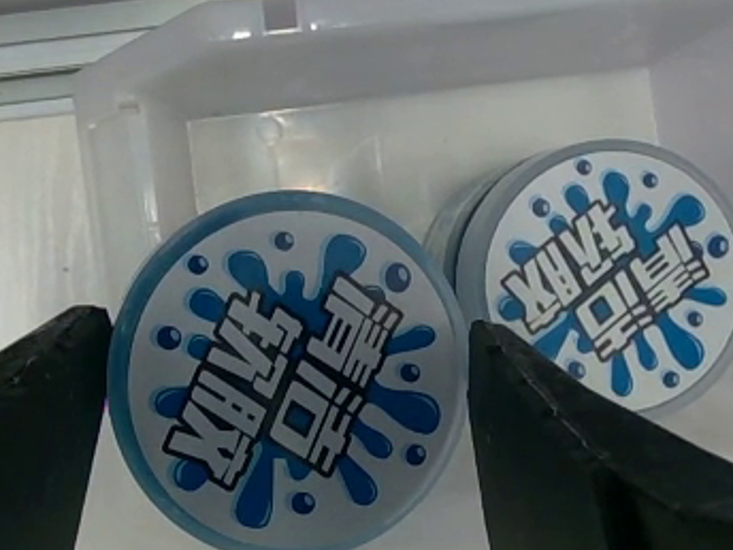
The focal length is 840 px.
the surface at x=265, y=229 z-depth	0.130 metres
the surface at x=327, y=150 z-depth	0.254 metres
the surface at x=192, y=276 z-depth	0.129 metres
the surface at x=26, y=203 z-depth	0.246 metres
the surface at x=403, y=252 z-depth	0.134 metres
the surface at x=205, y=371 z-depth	0.129 metres
